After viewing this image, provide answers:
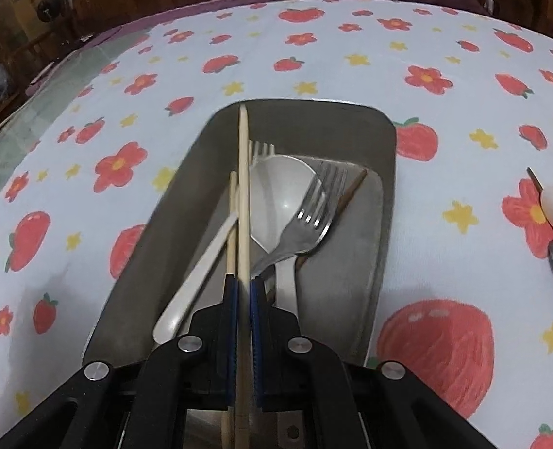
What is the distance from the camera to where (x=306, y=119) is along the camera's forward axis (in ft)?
0.634

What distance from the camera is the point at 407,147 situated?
0.218 m

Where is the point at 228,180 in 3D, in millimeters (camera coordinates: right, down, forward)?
(-37, -34, 225)

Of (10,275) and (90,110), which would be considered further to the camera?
(90,110)

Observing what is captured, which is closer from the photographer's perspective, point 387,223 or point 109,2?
point 387,223

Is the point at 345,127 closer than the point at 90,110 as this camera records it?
Yes

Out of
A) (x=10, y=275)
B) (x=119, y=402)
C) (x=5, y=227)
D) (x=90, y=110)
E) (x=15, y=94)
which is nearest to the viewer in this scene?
(x=119, y=402)

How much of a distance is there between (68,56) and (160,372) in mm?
979

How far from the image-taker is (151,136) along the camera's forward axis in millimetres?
287

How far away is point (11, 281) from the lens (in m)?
0.215

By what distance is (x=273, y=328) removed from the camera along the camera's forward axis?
0.091 metres

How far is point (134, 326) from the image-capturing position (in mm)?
147

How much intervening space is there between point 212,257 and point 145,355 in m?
0.076

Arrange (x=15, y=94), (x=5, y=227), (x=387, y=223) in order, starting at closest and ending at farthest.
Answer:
(x=387, y=223)
(x=5, y=227)
(x=15, y=94)

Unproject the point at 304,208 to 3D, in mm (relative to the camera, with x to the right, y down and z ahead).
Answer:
(17, -9, 180)

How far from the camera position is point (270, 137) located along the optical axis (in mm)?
213

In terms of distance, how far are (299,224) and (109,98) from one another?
14.99 inches

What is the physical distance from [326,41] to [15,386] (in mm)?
516

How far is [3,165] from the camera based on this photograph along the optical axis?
1.231 ft

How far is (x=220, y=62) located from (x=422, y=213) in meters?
0.318

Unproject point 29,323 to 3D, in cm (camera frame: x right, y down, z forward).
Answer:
(-21.4, 9.2, 18.6)

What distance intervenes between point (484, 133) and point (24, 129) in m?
0.757

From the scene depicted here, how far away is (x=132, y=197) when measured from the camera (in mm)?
242
